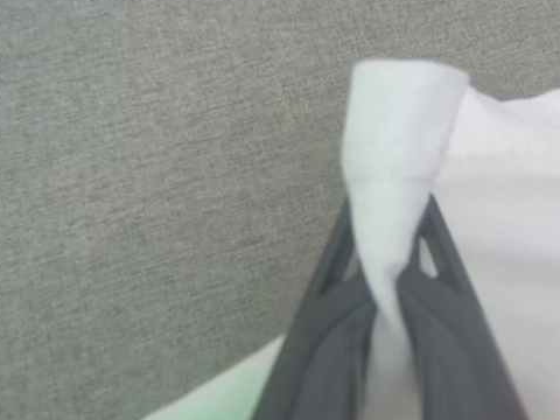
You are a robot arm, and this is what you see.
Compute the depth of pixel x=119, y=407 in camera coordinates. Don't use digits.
seventeen centimetres
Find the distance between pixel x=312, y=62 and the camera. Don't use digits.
nineteen centimetres
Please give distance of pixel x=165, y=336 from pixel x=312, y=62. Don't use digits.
ten centimetres
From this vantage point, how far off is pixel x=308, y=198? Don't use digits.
eighteen centimetres
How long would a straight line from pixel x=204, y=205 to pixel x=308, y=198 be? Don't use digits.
three centimetres
